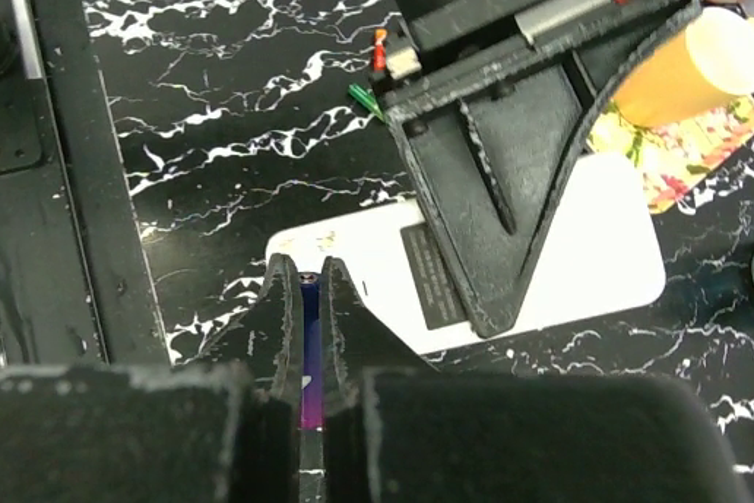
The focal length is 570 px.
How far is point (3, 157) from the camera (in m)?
0.411
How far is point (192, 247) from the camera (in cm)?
43.2
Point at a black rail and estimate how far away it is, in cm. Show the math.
Position in the image: (82, 161)
Edge pixels: (52, 107), (105, 96)
Size in pixels = sqrt((105 - 52)^2 + (107 - 96)^2) = 54 px
True size ≈ 4.2 cm
Depth = focal length * true size / size in pixels = 570 * 4.2 / 54 = 44.3 cm
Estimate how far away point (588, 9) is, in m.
0.177
